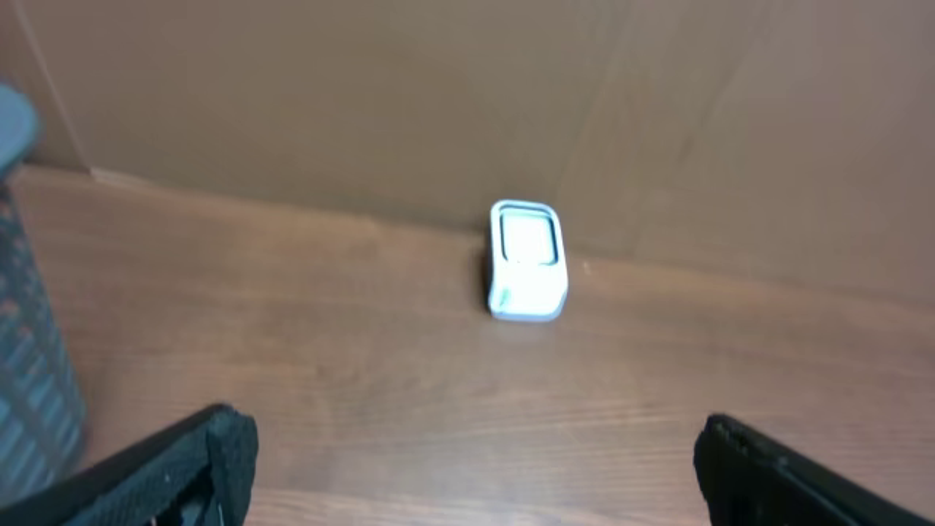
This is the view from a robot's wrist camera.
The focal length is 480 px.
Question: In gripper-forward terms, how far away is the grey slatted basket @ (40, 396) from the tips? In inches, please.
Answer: Approx. 6.3 inches.

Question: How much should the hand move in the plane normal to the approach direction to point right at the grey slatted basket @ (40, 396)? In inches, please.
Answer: It's 10.7 inches left and 5.3 inches down.

